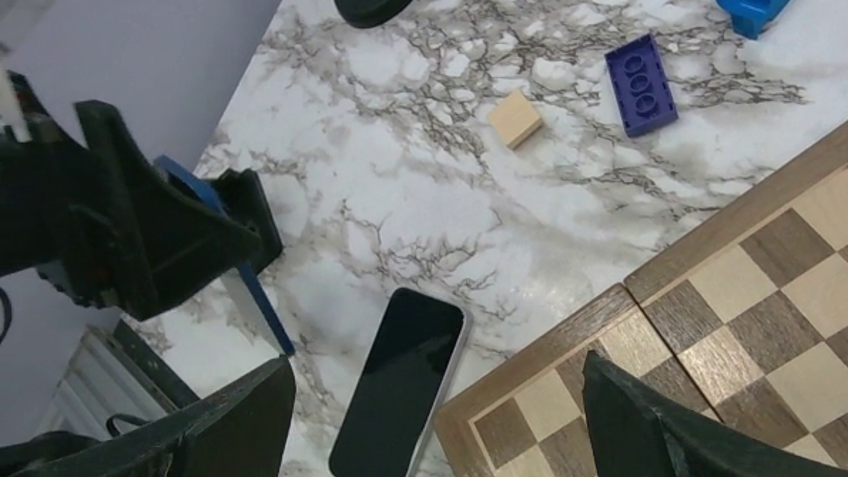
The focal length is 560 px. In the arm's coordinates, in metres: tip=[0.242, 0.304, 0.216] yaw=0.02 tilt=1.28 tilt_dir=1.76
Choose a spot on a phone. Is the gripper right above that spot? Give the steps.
Phone: pixel (419, 339)
Spot straight below the gripper: (631, 444)
Gap right in the image ≈ -0.133 m
Gap up in the image ≈ 0.079 m
Image right, in the arm's axes = (cos(yaw), sin(yaw)) = (cos(0.02), sin(0.02)) = (1.000, 0.020)
Image up, in the arm's axes = (-sin(yaw), cos(yaw)) = (-0.020, 1.000)
Move = gap right * image right + gap up * image up = -0.133 * (1.000, 0.020) + 0.079 * (-0.020, 1.000) = (-0.135, 0.076) m
Goal = tip + move = (0.242, 0.304) + (-0.135, 0.076) = (0.107, 0.380) m
Length of the move = sqrt((-0.135)^2 + 0.076^2) = 0.155 m
Lined up (within 0.02 m)? 0.155 >= 0.02, so no
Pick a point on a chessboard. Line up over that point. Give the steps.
Chessboard: pixel (767, 321)
Spot straight below the gripper: (631, 444)
Gap right in the image ≈ 0.079 m
Gap up in the image ≈ 0.049 m
Image right, in the arm's axes = (cos(yaw), sin(yaw)) = (cos(0.02), sin(0.02)) = (1.000, 0.020)
Image up, in the arm's axes = (-sin(yaw), cos(yaw)) = (-0.020, 1.000)
Move = gap right * image right + gap up * image up = 0.079 * (1.000, 0.020) + 0.049 * (-0.020, 1.000) = (0.078, 0.051) m
Goal = tip + move = (0.242, 0.304) + (0.078, 0.051) = (0.320, 0.355) m
Length of the move = sqrt(0.078^2 + 0.051^2) = 0.093 m
Lined up before the move (within 0.02 m)? 0.093 >= 0.02, so no
